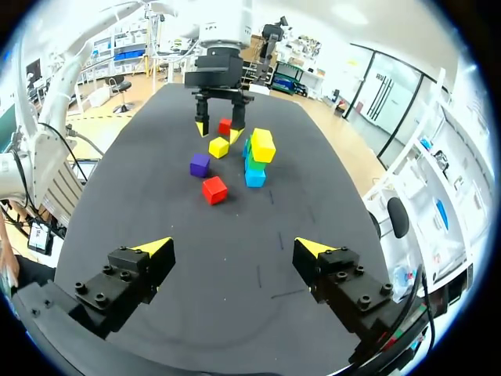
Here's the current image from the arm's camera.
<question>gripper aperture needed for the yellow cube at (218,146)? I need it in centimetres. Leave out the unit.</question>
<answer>4.2</answer>
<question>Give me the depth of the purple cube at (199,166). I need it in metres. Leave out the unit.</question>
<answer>0.289</answer>
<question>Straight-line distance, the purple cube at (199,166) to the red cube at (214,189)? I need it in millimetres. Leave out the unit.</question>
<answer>60</answer>
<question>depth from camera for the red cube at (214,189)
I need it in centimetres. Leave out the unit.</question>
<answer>26.1</answer>
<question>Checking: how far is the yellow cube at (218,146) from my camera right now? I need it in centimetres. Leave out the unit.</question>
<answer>33.5</answer>
